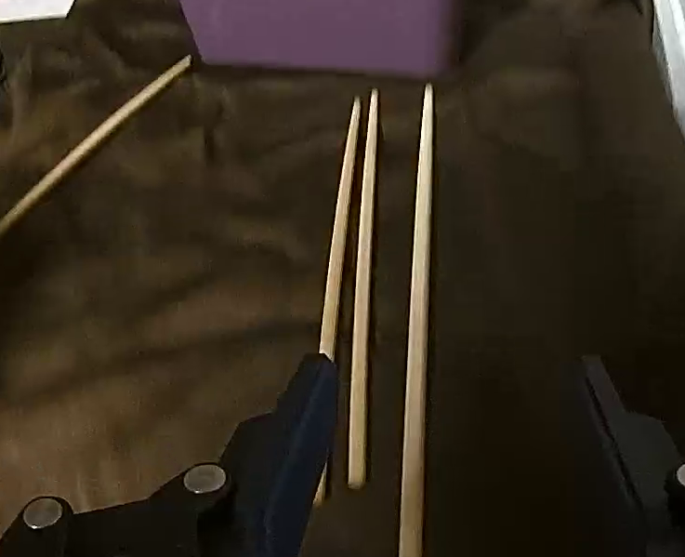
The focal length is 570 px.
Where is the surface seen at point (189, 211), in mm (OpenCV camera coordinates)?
(-78, -32, 281)

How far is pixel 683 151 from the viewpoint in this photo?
20.3 cm

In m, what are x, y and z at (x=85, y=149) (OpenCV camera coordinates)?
(-0.159, -0.073, 0.319)

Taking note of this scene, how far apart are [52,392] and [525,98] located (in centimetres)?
27.7

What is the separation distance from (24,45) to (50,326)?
339mm

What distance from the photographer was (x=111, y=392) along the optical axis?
224mm

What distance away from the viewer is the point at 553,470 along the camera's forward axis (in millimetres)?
179

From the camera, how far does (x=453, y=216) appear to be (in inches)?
9.97

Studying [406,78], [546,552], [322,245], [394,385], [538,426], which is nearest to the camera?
[546,552]

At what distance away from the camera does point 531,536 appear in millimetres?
167

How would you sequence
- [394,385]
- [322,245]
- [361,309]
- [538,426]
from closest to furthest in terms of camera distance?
1. [538,426]
2. [394,385]
3. [361,309]
4. [322,245]

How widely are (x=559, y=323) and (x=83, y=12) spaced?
1.463 feet

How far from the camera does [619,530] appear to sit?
0.073 metres

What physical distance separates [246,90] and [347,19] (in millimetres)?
73

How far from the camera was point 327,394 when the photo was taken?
0.351 feet

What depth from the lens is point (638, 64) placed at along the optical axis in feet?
0.785

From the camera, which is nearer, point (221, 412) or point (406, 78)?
point (221, 412)

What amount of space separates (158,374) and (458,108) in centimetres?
20.0

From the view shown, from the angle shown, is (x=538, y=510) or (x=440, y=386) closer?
(x=538, y=510)

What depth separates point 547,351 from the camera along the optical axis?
0.676 ft

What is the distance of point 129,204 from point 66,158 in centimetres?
6.9

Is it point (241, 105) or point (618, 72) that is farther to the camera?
point (241, 105)

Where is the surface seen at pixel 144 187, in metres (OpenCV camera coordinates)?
(-0.109, -0.047, 0.296)
